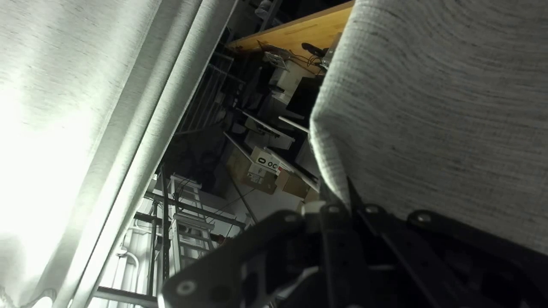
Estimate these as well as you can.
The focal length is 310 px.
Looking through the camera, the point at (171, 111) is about 1.1 metres away.
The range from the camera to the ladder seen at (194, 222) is 2.8 metres.
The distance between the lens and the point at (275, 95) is 3.2 metres.
